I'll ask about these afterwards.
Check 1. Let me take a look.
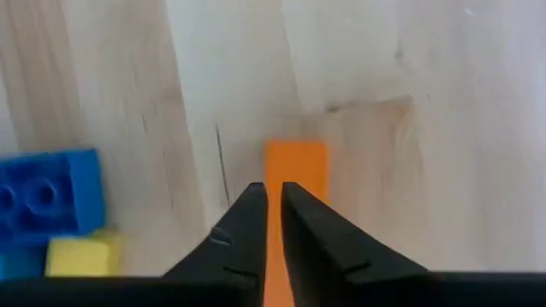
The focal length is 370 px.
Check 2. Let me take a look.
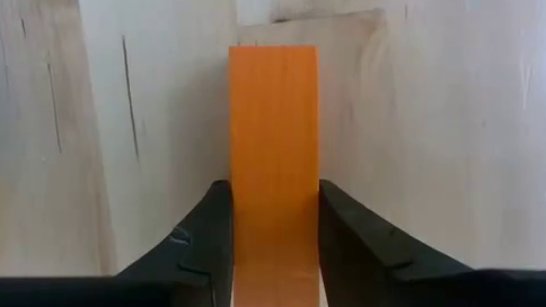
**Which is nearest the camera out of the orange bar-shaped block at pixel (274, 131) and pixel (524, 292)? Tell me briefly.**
The nearer one is pixel (524, 292).

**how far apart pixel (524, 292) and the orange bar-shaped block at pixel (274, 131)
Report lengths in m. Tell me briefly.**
Looks like 0.059 meters.

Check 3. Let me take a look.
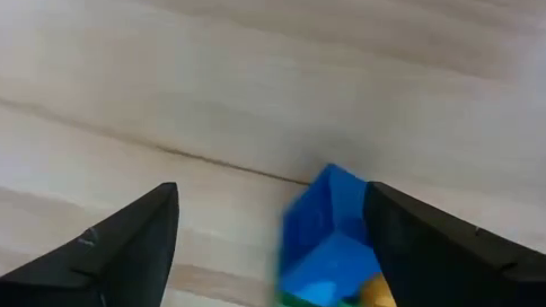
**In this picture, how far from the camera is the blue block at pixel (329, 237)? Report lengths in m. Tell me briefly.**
Its depth is about 0.106 meters.

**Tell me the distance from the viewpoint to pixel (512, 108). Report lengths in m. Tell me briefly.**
0.111 meters, roughly.

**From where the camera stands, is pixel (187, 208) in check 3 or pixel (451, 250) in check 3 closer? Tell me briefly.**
Pixel (451, 250) in check 3 is closer to the camera.

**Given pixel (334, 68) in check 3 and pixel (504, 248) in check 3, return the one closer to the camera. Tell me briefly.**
Pixel (504, 248) in check 3 is nearer the lens.

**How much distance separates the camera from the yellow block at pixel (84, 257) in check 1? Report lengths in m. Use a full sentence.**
The yellow block at pixel (84, 257) in check 1 sits about 0.137 meters away.

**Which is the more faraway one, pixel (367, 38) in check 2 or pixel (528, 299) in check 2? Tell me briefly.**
Pixel (367, 38) in check 2, by depth.

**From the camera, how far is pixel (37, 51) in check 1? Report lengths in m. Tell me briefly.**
Roughly 0.145 meters.

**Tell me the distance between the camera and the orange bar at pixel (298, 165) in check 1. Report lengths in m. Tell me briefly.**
Around 0.144 meters.

